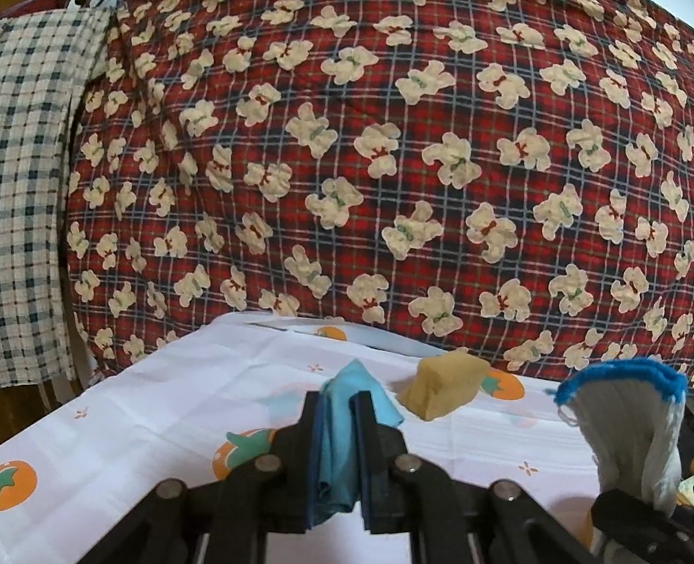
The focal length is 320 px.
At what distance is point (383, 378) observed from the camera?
0.380 m

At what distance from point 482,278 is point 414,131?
21.2 centimetres

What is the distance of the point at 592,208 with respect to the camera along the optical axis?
33.8cm

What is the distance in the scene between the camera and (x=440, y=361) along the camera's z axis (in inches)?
12.26

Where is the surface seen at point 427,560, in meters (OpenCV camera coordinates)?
(0.016, 0.052, 0.042)

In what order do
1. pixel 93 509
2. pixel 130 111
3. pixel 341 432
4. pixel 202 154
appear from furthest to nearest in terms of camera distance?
pixel 130 111 > pixel 202 154 > pixel 93 509 > pixel 341 432

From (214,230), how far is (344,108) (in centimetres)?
29.4

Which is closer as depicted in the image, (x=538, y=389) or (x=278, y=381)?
(x=278, y=381)

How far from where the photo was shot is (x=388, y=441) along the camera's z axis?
0.086 meters

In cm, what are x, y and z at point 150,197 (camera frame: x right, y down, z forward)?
(-38.7, -18.1, 54.0)

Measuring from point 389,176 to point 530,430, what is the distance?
0.351 m

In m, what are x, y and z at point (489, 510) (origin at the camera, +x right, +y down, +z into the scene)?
(0.035, 0.053, 0.057)

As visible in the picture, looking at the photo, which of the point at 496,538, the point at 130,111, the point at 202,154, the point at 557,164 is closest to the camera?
the point at 496,538

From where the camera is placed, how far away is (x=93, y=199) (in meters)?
0.535

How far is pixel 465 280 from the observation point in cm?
40.5

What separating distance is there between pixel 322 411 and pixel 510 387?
1.264 ft

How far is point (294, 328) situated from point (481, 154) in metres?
0.369

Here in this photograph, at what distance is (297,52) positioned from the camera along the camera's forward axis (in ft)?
1.289

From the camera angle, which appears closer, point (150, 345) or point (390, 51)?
point (390, 51)

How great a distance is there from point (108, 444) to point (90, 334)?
55.5 cm

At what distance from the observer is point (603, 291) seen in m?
0.354

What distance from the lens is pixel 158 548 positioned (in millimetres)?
39

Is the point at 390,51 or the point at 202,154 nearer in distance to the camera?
the point at 390,51
